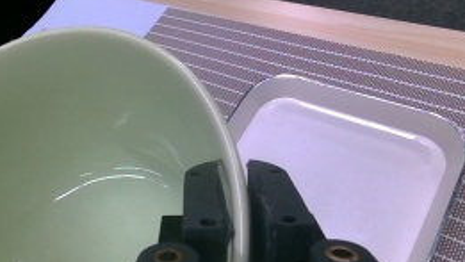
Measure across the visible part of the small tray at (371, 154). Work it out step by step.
Physical size ≈ 15.9 cm
Opposite edges: (259, 85), (444, 218)
Apparent size = √((444 − 259)² + (218 − 85)²) = 228 px
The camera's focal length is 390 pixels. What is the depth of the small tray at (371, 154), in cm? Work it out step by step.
Depth = focal length × physical size ÷ apparent size = 390 × 15.9 ÷ 228 = 27.2 cm
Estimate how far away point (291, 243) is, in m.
0.077
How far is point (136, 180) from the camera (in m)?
0.184
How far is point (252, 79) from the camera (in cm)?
32.8
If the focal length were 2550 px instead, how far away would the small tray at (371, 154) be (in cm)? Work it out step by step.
Depth = focal length × physical size ÷ apparent size = 2550 × 15.9 ÷ 228 = 177.8 cm
